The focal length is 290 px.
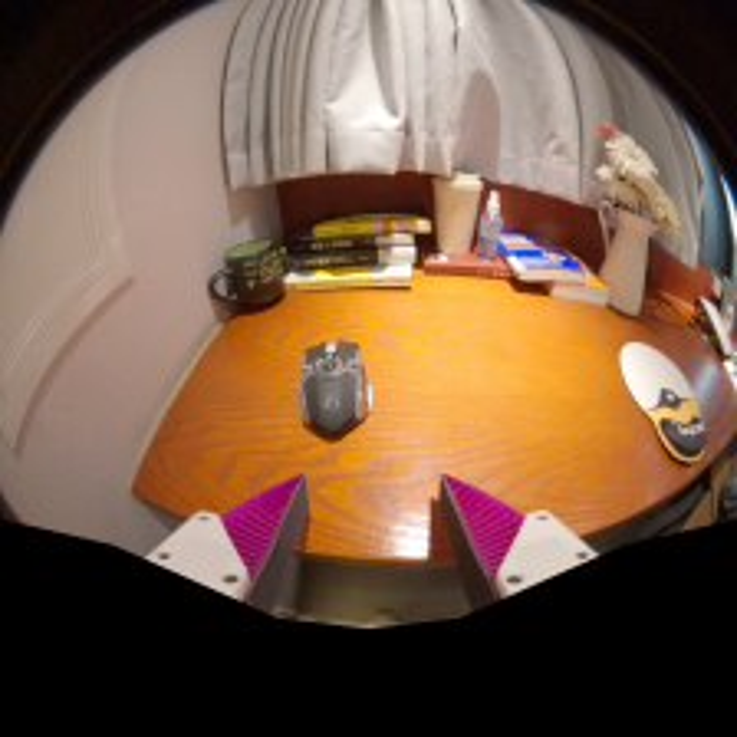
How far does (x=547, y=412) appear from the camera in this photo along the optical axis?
25.8 centimetres

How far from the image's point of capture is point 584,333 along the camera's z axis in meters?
0.35

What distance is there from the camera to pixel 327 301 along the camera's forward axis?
441 millimetres

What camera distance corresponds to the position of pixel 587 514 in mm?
169

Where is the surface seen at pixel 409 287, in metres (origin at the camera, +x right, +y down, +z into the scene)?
(0.067, -0.131, 0.460)

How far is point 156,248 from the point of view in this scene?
25.1cm

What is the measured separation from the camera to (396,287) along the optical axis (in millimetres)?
459

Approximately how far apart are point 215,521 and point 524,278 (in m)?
0.51

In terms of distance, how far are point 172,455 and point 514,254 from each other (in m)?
0.61

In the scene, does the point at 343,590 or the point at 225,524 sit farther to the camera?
the point at 343,590

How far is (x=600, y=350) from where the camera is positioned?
323 mm

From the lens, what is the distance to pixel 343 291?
46.0cm

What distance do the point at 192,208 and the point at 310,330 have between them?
256 mm

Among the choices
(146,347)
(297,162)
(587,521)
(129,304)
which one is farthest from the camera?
(297,162)

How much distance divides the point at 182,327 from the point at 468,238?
0.50 metres

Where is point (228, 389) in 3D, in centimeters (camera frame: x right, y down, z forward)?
(-16.7, 2.6, 31.3)

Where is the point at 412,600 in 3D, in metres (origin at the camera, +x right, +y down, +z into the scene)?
(0.138, 0.734, 0.671)

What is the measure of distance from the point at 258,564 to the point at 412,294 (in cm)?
42.4

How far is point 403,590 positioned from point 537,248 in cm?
99.9

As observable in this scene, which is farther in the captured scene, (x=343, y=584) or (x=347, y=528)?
(x=343, y=584)

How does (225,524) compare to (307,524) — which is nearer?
(225,524)

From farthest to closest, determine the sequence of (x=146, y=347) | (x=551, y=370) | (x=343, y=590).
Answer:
(x=343, y=590) → (x=551, y=370) → (x=146, y=347)

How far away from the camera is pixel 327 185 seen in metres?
0.53
